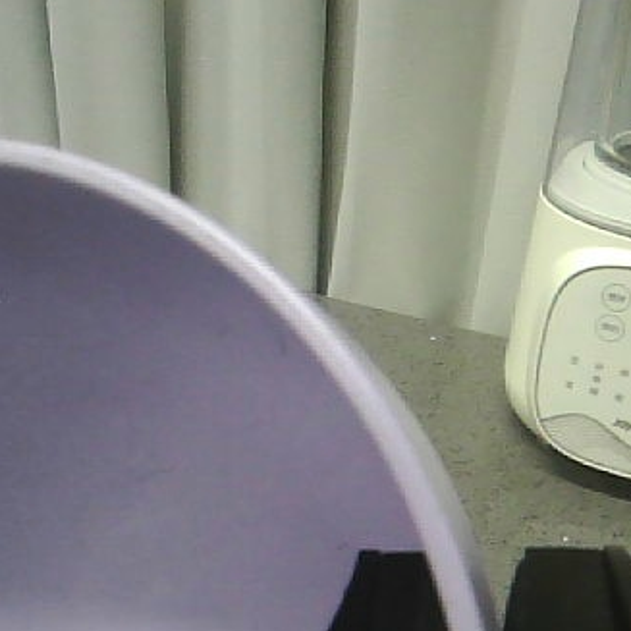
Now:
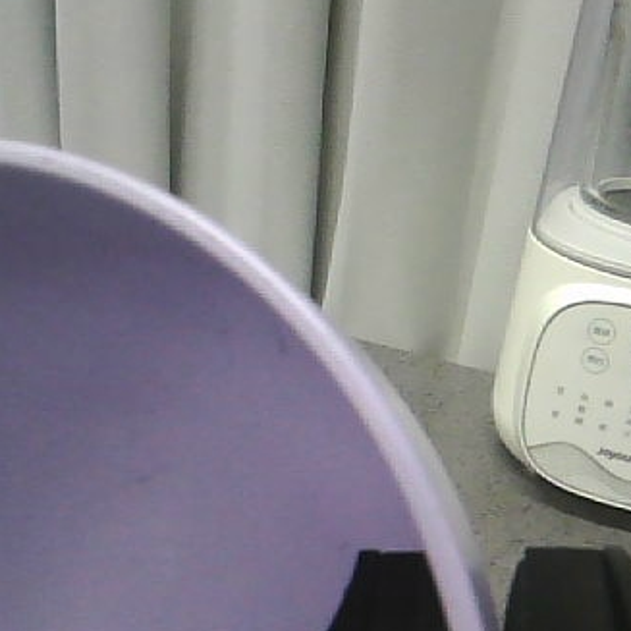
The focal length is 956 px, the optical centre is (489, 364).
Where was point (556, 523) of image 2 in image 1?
[572, 498]
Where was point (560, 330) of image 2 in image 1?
[573, 297]
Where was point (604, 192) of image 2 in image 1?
[620, 147]
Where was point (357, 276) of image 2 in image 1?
[364, 238]
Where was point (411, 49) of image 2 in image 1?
out of view
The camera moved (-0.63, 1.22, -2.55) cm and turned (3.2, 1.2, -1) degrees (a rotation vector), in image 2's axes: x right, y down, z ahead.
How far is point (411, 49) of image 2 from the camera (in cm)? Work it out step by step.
Same point in image 1: out of view, so can't triangulate
Depth ≈ 70.9 cm
